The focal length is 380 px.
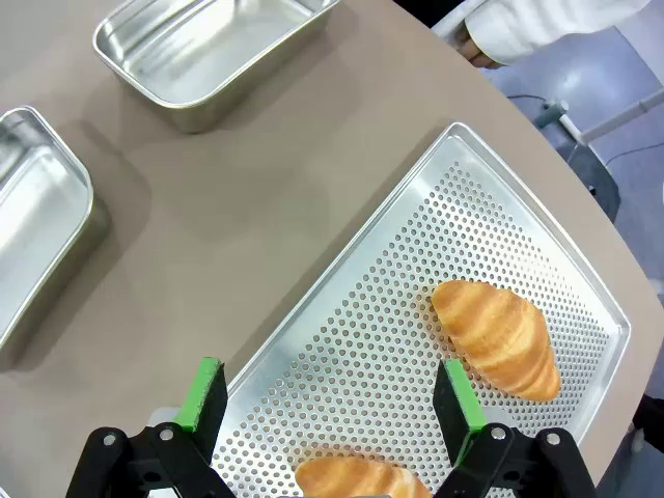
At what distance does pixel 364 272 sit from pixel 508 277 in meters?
0.132

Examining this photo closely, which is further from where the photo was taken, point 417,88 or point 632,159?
point 632,159

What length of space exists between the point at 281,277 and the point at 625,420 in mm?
426

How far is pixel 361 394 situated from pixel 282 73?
0.861 ft

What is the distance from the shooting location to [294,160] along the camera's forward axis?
0.914 feet

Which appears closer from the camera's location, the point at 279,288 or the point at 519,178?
the point at 279,288

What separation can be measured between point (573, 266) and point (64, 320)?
0.447 meters

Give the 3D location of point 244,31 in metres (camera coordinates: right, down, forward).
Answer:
(-0.078, -0.197, 0.285)

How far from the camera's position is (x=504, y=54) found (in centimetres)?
43.5

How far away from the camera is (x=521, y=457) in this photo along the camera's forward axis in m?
0.082

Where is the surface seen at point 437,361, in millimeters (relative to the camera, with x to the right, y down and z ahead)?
(81, 82, 278)

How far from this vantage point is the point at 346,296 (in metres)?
0.270

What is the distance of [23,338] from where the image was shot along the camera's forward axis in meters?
0.200

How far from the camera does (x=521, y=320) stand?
0.247m

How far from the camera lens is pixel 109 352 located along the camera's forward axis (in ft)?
0.754

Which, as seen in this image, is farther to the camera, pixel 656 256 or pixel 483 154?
pixel 656 256

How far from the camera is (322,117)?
289 millimetres
